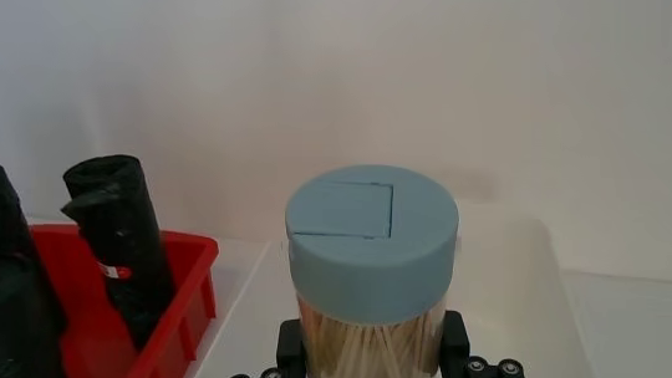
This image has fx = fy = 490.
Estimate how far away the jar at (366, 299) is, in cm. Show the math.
True span ≈ 3.8 cm
Edge pixels: (298, 299), (443, 299)
Span in the image = 443 − 298 = 145 px
Distance from the camera = focal length × true span ÷ span in the image = 490 × 3.8 ÷ 145 = 12.8 cm
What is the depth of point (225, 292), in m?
0.458
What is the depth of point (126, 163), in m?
0.326
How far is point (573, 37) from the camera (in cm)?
37.4
